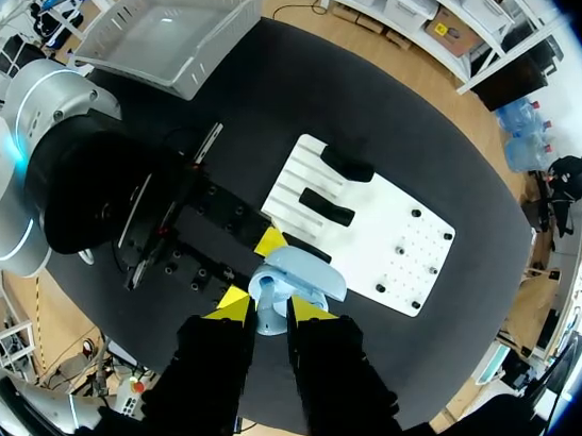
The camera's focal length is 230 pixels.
1. How far from the camera would you say the spot at 458,155 is (cm)? Return JSON.
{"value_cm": 30.9}
2. Is the gap between the camera and the spot at 403,229 smaller than 50 cm? Return JSON.
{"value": true}
3. What's the 3D distance the spot at 427,127 to the spot at 403,229 (cm)? Return JSON.
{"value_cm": 18.0}
4. How far into the scene is the spot at 437,240, counting from the camera (cm)? Return JSON.
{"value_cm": 30.2}
5. Distance of the spot at 129,340 from the lens (cm)? Return JSON.
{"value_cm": 28.0}
6. Which has the larger depth value, the spot at 262,216 or the spot at 427,127? Return JSON.
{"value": "spot at 427,127"}
7. From this vantage point, how far off is the spot at 176,115 (cm)? Return JSON.
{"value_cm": 28.1}
